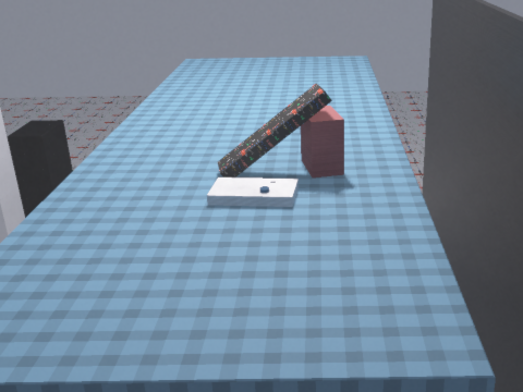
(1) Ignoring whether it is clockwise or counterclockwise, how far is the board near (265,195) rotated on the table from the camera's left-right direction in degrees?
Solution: 10
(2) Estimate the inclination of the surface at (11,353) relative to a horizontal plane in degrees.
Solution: 0
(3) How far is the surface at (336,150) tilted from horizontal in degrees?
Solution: 90
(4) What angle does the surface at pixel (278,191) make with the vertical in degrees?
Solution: 89
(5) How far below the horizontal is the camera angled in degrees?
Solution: 23
